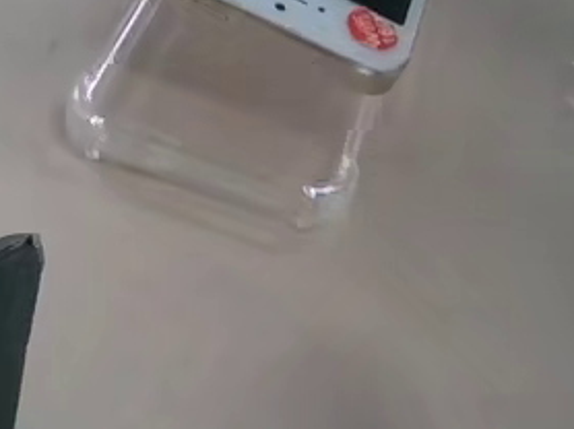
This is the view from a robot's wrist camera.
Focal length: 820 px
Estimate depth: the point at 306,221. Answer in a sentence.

The point at 306,221 appears at a camera distance of 16.4 centimetres.

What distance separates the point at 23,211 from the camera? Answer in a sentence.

The point at 23,211 has a depth from the camera of 14.9 centimetres.

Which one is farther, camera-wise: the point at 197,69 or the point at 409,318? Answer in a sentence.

Between the point at 197,69 and the point at 409,318, the greater distance from the camera belongs to the point at 197,69.

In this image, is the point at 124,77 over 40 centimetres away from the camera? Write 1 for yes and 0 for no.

0

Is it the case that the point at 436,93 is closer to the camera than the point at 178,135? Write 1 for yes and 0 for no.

0

